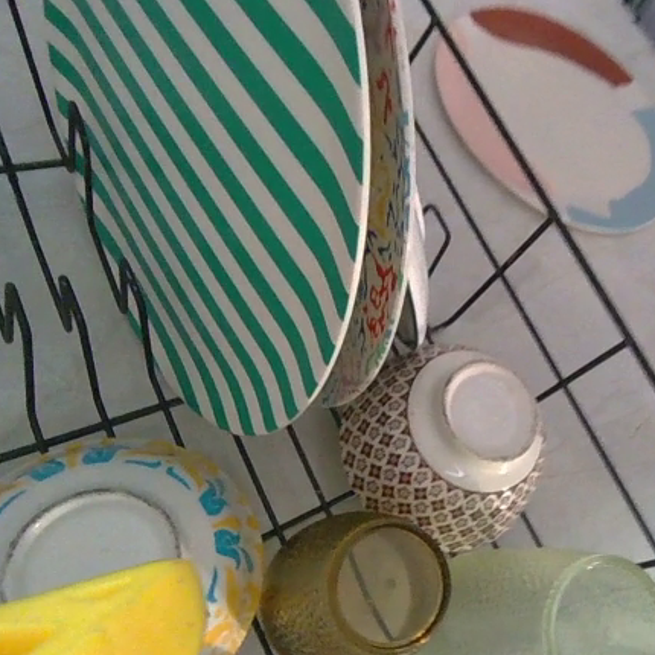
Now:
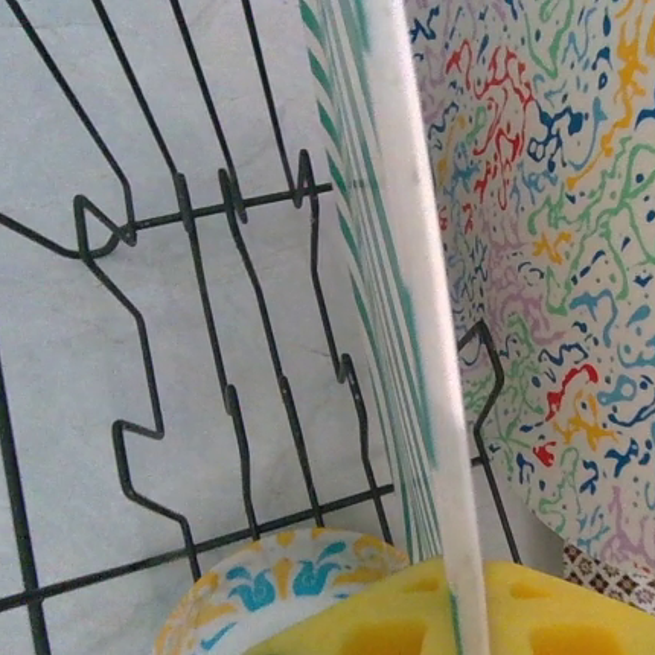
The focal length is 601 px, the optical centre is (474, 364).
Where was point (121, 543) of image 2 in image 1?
out of view
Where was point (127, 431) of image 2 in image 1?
out of view
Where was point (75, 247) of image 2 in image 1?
out of view
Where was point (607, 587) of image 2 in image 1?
[372, 434]
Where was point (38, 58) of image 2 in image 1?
out of view
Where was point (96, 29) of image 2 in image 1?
out of view
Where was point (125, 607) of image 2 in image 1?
out of view
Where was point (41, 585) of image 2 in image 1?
out of view
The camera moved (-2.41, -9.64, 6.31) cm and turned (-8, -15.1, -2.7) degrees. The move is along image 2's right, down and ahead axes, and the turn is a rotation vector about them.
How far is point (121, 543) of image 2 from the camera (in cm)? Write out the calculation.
Same point in image 1: out of view, so can't triangulate
Depth ≈ 25.5 cm
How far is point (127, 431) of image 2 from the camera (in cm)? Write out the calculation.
Same point in image 1: out of view, so can't triangulate
Depth ≈ 26.6 cm
